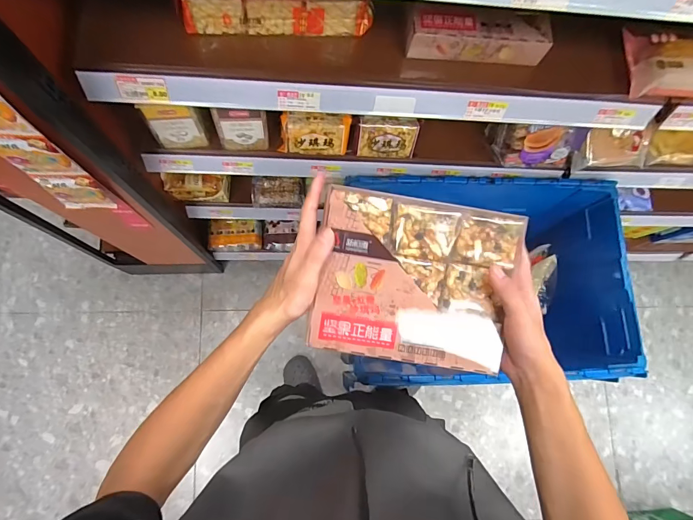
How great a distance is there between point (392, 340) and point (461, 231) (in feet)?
0.45

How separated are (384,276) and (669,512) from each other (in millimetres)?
1873

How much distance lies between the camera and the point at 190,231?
1.15 m

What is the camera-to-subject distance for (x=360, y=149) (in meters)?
0.77

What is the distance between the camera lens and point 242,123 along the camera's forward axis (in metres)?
0.69

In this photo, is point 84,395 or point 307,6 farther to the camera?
point 84,395

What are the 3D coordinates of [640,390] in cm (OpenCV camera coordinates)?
(121.3, 54.3, 157.0)

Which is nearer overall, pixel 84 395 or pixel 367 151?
pixel 367 151

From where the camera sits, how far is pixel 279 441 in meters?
0.38

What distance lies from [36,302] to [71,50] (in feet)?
4.11

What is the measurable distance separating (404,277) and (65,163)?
0.53 metres

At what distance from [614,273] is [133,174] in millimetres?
1007

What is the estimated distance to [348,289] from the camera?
0.39 metres

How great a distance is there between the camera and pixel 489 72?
2.110 feet

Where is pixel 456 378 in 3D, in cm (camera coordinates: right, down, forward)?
(20.6, 22.5, 70.3)

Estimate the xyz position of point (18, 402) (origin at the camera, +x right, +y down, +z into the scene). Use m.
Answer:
(-1.183, 0.514, 1.286)

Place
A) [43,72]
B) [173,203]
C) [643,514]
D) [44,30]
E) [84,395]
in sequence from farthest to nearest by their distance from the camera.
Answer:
[643,514] > [84,395] > [173,203] > [44,30] > [43,72]

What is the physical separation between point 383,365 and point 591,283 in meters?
0.52

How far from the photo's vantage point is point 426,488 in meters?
0.32

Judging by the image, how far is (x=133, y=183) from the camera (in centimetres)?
72.3

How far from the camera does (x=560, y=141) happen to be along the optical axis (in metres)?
0.77

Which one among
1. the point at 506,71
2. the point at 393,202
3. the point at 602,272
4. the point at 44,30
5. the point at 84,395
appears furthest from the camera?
the point at 84,395

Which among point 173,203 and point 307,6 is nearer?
point 307,6
